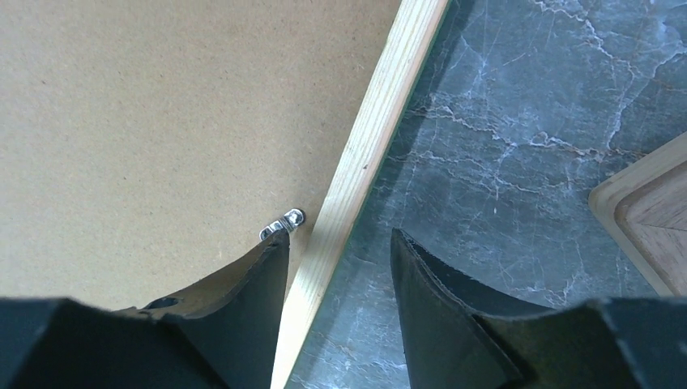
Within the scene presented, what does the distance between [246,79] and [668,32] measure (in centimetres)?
15.9

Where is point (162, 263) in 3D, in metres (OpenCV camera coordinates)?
(-0.095, 0.036, 0.185)

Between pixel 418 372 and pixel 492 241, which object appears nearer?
pixel 418 372

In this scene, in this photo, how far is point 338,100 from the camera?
0.146m

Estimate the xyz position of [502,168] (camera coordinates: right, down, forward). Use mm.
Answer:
(66, -11, 143)

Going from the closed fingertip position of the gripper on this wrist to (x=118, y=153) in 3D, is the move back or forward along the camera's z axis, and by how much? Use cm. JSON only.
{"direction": "forward", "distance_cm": 2.7}

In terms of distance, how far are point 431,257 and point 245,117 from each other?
10.2cm

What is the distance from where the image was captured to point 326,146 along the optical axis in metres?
0.151

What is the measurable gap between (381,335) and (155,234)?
12.7 centimetres

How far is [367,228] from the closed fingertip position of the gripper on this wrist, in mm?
19

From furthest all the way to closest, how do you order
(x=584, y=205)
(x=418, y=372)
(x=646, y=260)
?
(x=584, y=205), (x=646, y=260), (x=418, y=372)

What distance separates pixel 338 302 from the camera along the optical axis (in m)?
0.175

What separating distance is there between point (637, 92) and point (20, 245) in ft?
1.050

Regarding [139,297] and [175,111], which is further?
[139,297]

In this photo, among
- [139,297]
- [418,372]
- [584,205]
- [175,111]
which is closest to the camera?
[418,372]

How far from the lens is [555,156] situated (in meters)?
0.137

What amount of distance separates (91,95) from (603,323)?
8.42 inches

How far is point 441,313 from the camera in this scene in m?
0.074

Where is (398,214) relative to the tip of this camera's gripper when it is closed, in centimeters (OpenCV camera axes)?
(2.7, -0.9, 0.9)

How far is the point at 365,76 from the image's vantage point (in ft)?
0.464

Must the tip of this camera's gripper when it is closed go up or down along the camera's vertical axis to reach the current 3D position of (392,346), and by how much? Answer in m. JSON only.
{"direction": "down", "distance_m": 0.057}

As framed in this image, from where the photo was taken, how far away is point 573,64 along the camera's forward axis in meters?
0.130

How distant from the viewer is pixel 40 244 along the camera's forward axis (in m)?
0.204

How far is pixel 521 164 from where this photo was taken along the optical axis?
0.141 m

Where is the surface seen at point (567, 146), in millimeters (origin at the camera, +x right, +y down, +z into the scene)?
(88, -19, 135)

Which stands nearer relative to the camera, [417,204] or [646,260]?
[646,260]

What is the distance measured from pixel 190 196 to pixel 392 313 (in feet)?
0.373
